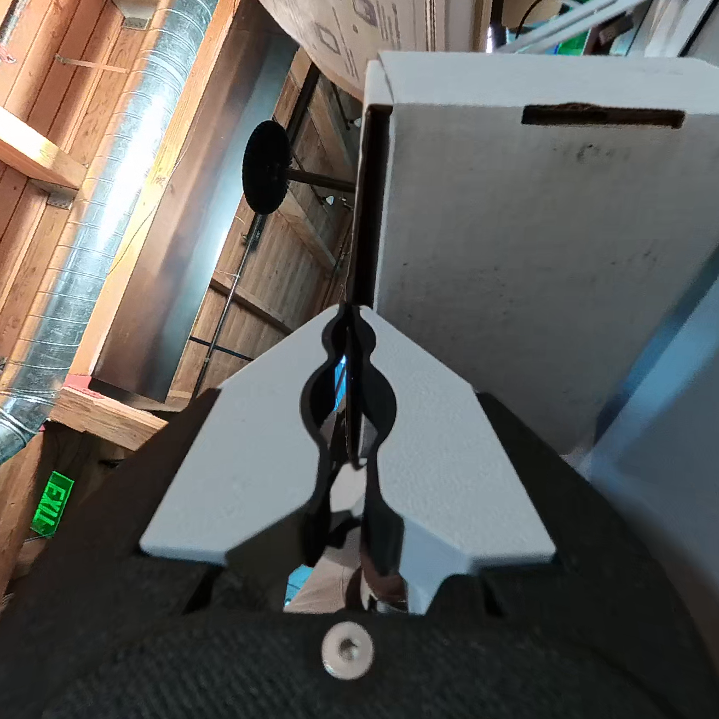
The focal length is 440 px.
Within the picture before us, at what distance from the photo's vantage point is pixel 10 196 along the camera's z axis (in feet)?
7.978

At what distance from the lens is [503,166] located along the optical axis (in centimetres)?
10.9

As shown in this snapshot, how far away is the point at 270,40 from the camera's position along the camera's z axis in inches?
109.44

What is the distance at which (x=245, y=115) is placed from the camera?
2751mm

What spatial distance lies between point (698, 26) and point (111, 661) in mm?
364

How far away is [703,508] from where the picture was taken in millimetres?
117

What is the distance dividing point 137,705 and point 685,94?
0.520 feet

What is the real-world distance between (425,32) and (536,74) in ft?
0.758

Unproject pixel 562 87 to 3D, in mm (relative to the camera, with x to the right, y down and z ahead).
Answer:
(51, -68, 109)

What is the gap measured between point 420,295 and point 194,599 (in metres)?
0.103

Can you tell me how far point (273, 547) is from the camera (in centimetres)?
6.8

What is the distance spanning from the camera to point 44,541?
124.53 inches

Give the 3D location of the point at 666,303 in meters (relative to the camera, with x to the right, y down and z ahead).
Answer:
(0.097, -0.018, 0.142)

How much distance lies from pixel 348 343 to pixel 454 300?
0.118 feet

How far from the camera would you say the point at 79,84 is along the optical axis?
260.4 cm

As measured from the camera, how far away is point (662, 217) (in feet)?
0.393

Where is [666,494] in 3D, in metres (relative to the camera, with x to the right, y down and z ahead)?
(0.093, 0.040, 0.137)

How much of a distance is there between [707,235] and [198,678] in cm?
15.4
